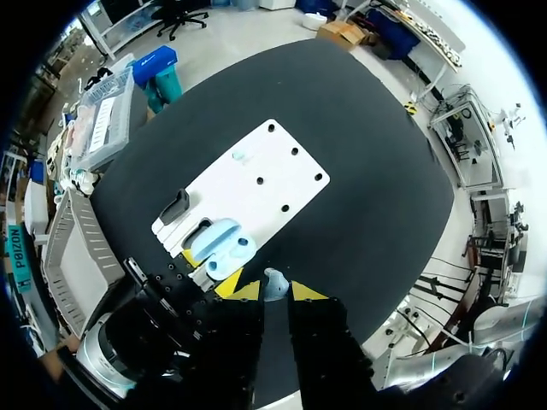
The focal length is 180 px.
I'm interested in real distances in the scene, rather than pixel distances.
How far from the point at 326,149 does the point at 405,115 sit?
0.318 metres

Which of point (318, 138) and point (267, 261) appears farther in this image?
point (318, 138)

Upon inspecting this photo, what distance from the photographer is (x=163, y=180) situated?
10.96 inches

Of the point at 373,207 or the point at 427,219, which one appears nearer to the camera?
the point at 373,207

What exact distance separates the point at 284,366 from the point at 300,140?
1.558 feet

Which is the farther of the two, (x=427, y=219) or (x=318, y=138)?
(x=427, y=219)

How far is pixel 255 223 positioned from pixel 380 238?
256 millimetres

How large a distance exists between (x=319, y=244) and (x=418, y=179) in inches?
12.77

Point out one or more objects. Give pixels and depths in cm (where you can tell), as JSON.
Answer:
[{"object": "small pale earbud", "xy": [275, 282]}, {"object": "open case", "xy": [220, 245], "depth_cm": 14.4}]

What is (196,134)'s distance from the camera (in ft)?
0.947

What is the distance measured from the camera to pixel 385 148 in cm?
33.9

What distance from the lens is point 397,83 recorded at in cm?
129.0

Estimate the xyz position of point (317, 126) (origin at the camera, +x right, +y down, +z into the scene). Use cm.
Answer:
(7.9, -17.2, 31.8)

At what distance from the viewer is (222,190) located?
284 mm

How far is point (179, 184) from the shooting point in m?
0.282

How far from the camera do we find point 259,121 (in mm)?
304

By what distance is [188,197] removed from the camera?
253 millimetres

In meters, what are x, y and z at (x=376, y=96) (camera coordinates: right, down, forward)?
(0.262, -0.313, 0.346)
